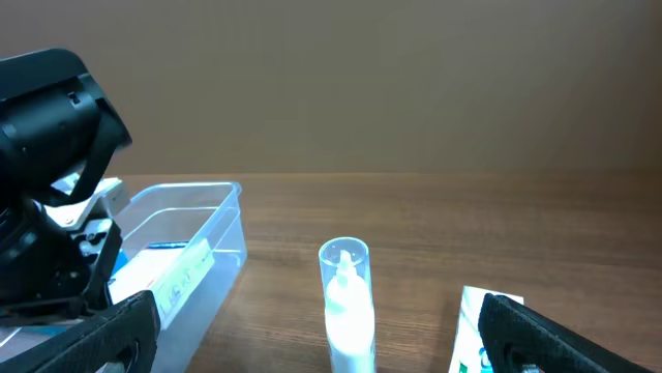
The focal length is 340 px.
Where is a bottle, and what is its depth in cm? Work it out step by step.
Location: (343, 252)
Edges: (324, 307), (373, 303)
Size in the image = √((373 - 324)² + (307 - 303)²) = 49 px
Physical size ≈ 2.9 cm
Distance from the camera = focal length · physical size / size in the image = 340 · 2.9 / 49 = 20.1 cm
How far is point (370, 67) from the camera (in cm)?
53.2
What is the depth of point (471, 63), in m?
0.497
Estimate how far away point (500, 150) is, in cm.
55.0
